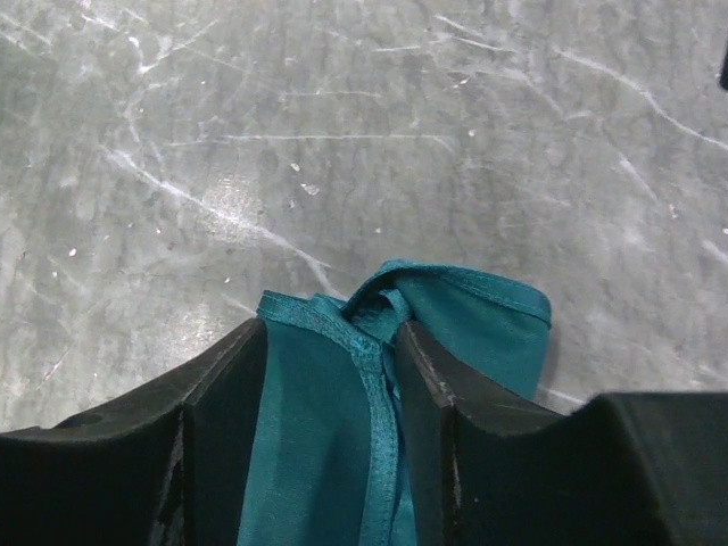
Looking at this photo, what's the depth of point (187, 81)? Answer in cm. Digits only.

22.5

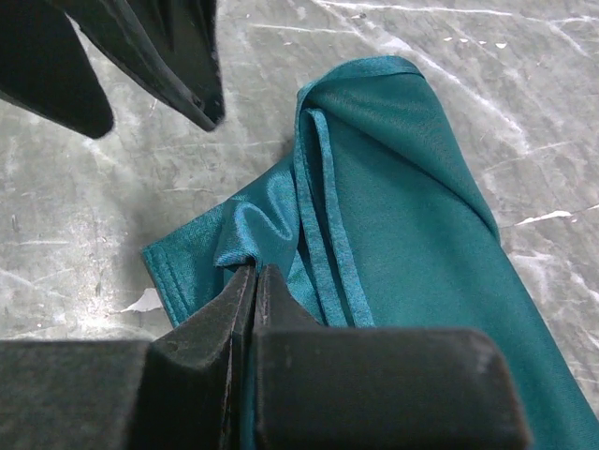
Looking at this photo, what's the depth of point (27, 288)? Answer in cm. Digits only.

17.3

